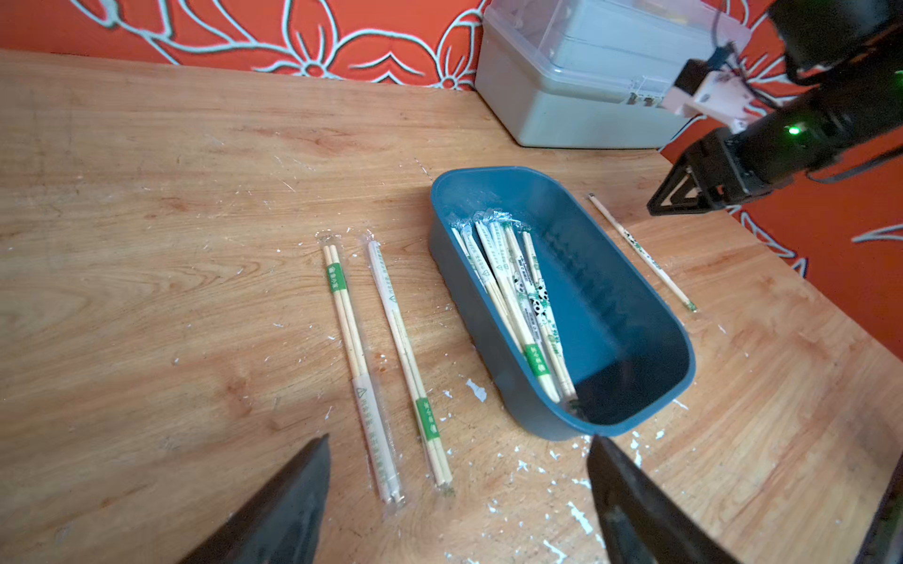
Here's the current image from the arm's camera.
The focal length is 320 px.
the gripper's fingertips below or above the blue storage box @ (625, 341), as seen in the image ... below
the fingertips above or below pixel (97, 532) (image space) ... above
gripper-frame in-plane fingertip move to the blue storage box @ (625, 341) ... right 6.5 in, down 4.1 in
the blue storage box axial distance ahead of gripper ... 7.1 in
